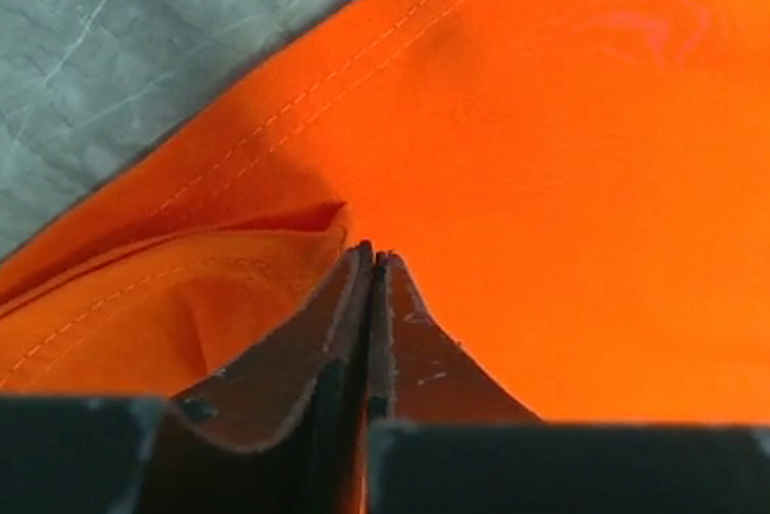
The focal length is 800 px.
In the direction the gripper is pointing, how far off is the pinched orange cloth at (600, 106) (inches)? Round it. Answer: 3 inches forward.
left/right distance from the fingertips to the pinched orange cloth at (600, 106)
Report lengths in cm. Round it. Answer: That's 6 centimetres right.
